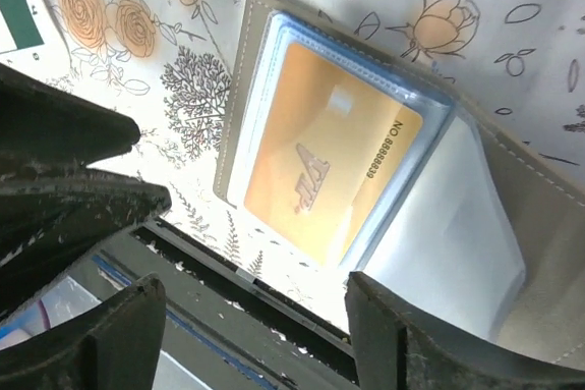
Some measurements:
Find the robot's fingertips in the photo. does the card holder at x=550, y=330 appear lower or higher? lower
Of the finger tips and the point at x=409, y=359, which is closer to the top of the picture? the finger tips
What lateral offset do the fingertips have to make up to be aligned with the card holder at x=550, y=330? 99mm to the right
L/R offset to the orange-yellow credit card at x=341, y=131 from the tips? 31mm to the right
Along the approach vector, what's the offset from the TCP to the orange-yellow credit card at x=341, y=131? 47mm
